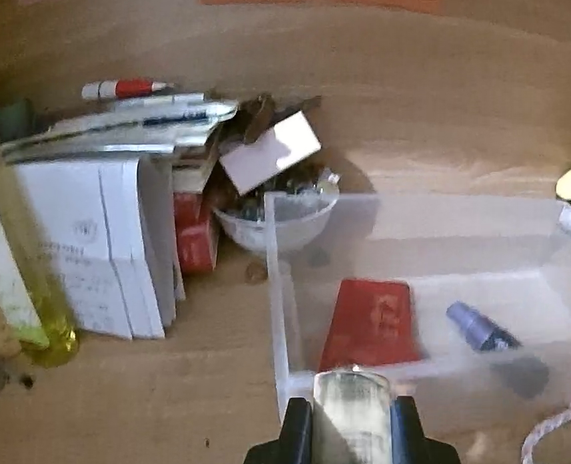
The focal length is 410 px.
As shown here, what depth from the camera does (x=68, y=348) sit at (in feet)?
0.870

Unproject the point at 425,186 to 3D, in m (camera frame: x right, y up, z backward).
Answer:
(0.146, 0.051, -0.416)

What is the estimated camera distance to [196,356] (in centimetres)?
26.6

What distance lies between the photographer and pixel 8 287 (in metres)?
0.223

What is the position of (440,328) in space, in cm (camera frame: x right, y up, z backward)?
(11.2, -6.9, -27.7)

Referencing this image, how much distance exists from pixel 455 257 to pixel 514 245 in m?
0.059

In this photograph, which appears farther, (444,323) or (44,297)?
(444,323)

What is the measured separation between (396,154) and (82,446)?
1.209ft

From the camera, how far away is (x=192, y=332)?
0.936 feet

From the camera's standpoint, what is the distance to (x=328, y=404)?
0.115 meters

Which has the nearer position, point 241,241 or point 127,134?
point 127,134

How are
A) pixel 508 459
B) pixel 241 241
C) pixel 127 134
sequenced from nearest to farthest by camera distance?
pixel 508 459 < pixel 127 134 < pixel 241 241

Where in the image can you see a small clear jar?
[351,429]

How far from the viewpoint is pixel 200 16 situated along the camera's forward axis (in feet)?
1.044

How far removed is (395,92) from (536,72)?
0.158 m

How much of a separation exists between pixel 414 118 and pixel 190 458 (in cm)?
34.7

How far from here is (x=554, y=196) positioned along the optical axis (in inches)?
16.76

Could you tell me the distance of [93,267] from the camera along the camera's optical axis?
0.821ft
